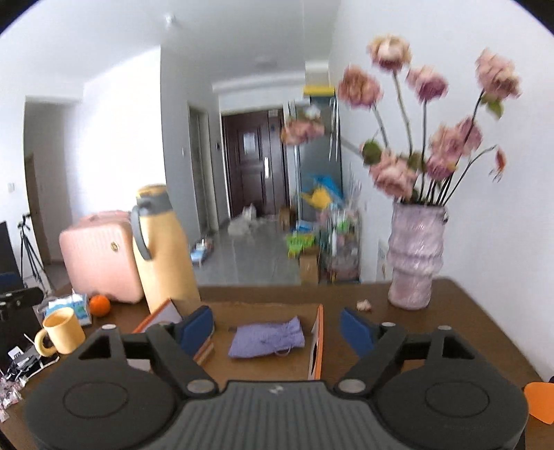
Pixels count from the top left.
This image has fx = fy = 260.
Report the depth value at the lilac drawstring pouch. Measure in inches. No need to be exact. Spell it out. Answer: seventeen inches
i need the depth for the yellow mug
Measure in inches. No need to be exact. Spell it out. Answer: sixteen inches
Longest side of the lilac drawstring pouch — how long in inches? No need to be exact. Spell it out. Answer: five inches
